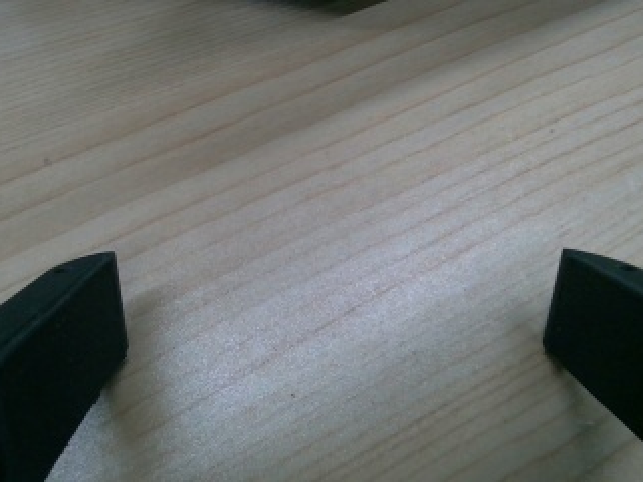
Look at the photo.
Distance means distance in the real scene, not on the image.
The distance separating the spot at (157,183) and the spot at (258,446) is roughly 85 mm.
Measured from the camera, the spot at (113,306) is 84 mm away.
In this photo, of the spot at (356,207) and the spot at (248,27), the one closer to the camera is the spot at (356,207).
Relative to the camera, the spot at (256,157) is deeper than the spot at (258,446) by 39 mm.
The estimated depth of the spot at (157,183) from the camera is 137 mm.
